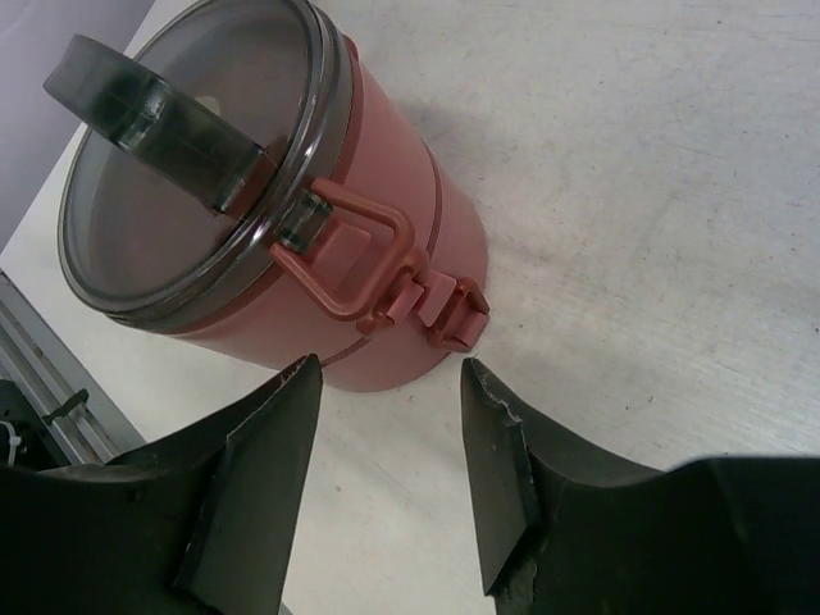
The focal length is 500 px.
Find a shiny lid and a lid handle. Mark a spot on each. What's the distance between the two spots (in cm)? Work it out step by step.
Shiny lid: at (212, 128), depth ≈ 15.0 cm
Lid handle: at (126, 103), depth ≈ 14.6 cm
Offset in the image plane ≈ 2.5 cm
Depth offset = 15.0 - 14.6 = 0.4 cm
Distance = √(offset in the image plane² + depth offset²) = √(2.5² + 0.4²) = 2.5 cm
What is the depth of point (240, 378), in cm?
34.5
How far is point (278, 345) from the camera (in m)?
0.192
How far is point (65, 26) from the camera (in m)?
0.597
